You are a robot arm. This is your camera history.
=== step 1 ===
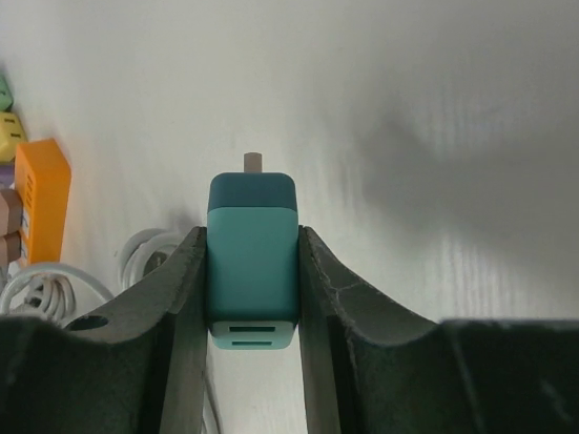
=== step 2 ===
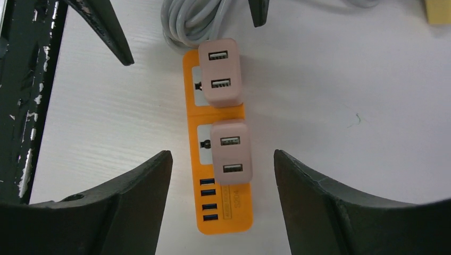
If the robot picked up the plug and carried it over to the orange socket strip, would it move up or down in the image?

down

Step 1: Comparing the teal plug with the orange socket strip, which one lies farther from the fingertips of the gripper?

orange socket strip

